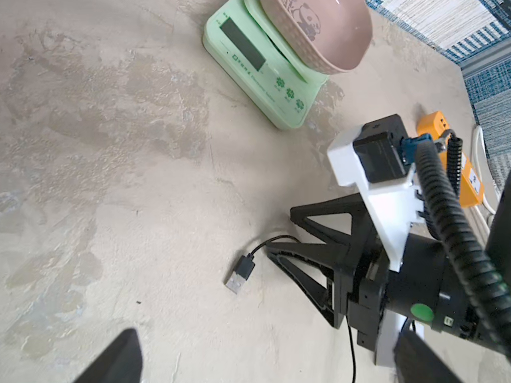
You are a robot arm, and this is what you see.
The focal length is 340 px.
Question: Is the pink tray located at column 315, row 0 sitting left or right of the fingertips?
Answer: Right.

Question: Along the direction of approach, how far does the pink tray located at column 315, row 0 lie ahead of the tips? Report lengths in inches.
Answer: 13.6 inches.

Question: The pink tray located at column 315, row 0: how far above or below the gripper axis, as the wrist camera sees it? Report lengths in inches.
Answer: Up: 2.5 inches.

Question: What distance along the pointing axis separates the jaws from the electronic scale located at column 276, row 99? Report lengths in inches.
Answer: 10.1 inches.

